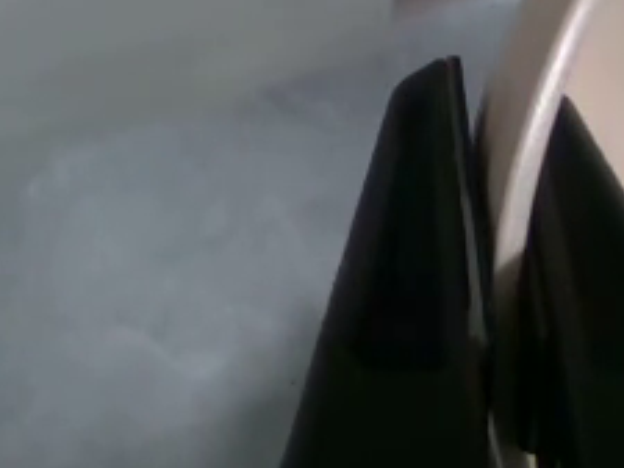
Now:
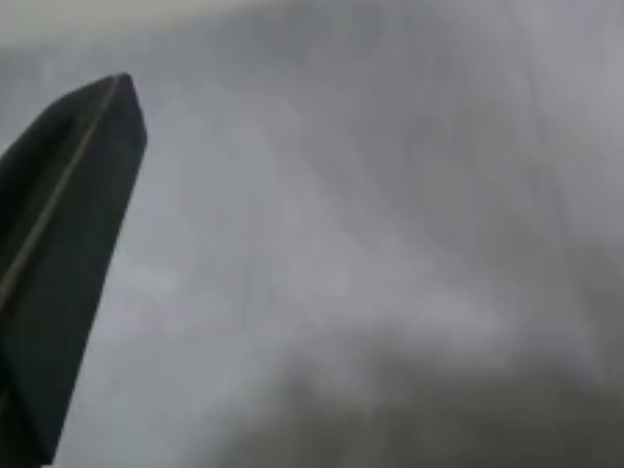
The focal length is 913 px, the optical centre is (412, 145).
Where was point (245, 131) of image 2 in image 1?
[272, 192]
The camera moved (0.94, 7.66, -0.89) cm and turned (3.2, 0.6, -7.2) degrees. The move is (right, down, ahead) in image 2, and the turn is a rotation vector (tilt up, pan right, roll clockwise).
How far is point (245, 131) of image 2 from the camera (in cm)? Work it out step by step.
Same point in image 1: (272, 192)
Lens distortion: small
Corrected for the turn = (272, 192) rotated by (-3.2, -0.6, 7.2) degrees = (254, 225)
Parallax in y = 225 - 131 = 94 px
Pixels from centre = 225 - 145 = 80 px
Depth = (focal length * move down - pixels from centre * move ahead) / parallax = (913 * 7.66 - 80 * (-0.89)) / 94 = (6993.58 - (-71.2)) / 94 = 7064.78 / 94 = 75.2 cm
